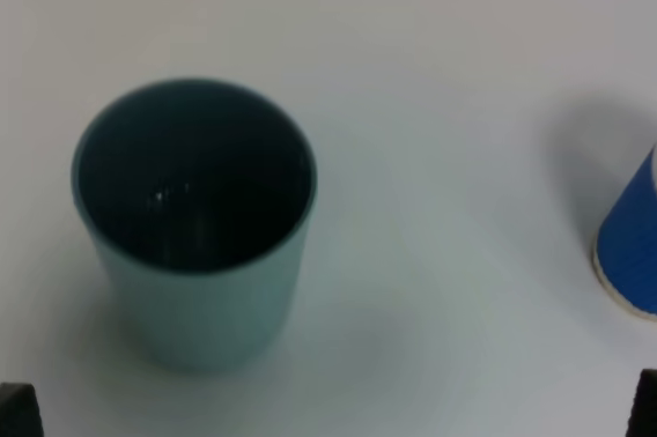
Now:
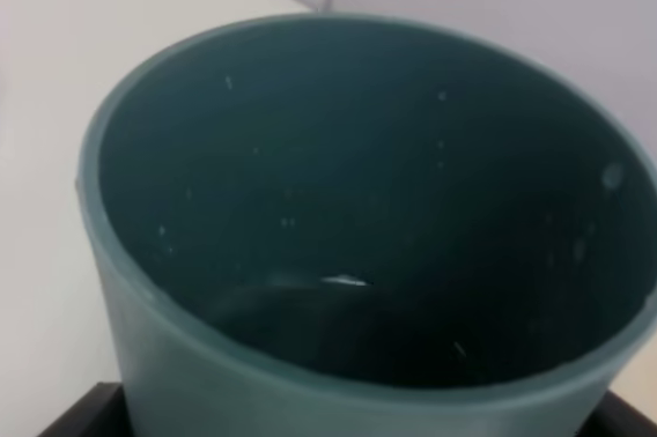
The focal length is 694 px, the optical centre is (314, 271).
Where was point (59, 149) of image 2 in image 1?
out of view
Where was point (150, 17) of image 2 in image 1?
out of view
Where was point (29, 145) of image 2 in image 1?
out of view
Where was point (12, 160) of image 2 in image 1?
out of view
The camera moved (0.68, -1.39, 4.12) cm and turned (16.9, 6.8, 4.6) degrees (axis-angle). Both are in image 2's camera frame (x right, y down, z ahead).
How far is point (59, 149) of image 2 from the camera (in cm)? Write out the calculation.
Same point in image 1: out of view, so can't triangulate
Estimated depth ≈ 38.4 cm
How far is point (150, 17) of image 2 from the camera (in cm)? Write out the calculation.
Same point in image 1: out of view, so can't triangulate
Estimated depth ≈ 51.8 cm
